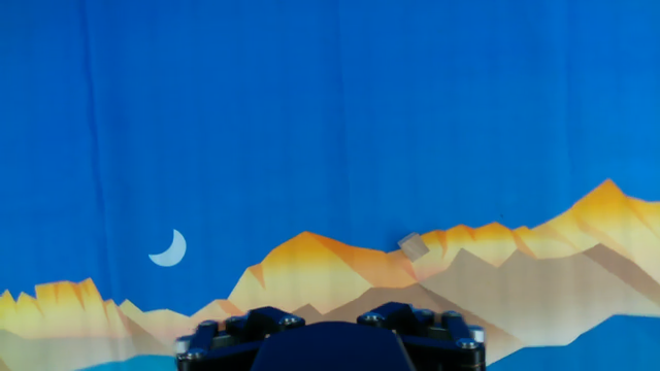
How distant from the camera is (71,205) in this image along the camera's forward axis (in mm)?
440

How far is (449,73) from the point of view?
0.443m

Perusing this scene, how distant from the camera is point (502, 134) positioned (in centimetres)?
44.4

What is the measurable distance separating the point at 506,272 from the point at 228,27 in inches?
13.86

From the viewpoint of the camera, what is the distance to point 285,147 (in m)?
0.442

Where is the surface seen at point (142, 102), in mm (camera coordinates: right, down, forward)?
(-180, -84, 440)

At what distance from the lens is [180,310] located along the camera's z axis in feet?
1.457

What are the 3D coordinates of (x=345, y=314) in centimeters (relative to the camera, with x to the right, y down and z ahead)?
(1.1, 11.8, 44.7)

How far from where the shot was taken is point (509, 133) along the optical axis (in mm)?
444

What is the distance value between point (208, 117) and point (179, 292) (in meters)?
0.168

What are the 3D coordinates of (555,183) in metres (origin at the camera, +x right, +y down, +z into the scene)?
(0.211, -0.008, 0.446)

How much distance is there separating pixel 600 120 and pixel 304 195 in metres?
0.290

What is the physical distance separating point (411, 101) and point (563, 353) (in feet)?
0.928

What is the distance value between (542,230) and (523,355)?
12.1 centimetres

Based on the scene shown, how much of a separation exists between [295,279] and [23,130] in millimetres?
292

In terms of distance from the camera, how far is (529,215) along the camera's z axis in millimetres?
446

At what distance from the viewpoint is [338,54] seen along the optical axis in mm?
441

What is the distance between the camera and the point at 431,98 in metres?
0.443
